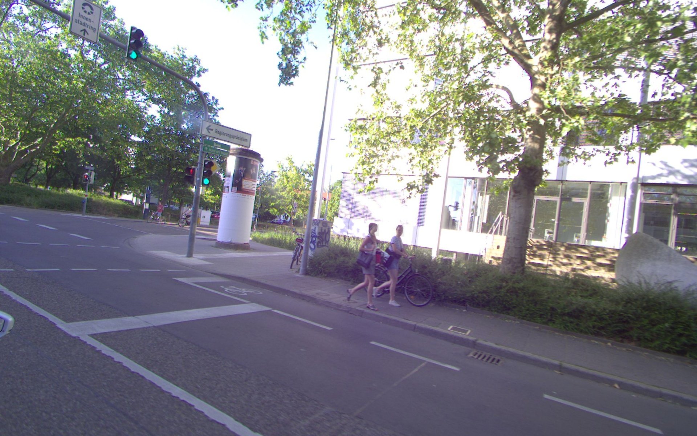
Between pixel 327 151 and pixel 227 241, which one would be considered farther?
pixel 327 151

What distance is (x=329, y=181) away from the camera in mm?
30364

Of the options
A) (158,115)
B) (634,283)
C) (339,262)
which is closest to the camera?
(634,283)

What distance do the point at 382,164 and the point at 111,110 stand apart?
24.0 metres

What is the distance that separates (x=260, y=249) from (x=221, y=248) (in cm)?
194

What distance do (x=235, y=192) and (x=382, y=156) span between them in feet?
22.0

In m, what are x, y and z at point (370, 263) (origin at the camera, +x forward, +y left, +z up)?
(7.35, -0.42, -0.71)

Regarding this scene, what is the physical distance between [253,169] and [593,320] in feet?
42.2

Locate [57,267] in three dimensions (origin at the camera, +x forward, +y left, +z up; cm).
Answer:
(736, 602, -78)

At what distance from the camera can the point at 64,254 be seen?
9.06 metres

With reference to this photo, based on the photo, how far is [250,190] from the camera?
15.3 meters

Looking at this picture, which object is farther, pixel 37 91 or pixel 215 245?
pixel 37 91

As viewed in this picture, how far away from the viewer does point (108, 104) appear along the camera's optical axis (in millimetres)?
26462

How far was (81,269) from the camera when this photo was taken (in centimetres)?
757

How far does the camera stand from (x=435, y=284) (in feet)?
28.5

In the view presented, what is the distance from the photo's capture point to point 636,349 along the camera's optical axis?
6514 mm

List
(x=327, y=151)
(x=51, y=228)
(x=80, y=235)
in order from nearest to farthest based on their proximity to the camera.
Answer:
(x=80, y=235) → (x=51, y=228) → (x=327, y=151)

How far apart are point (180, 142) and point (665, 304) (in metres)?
35.1

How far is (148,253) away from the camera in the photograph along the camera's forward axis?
11647mm

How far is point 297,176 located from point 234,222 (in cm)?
3413

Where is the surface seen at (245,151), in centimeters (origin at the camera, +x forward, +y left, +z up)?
(1512, 440, 309)

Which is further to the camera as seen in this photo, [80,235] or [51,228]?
[51,228]

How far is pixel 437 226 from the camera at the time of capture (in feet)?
58.2
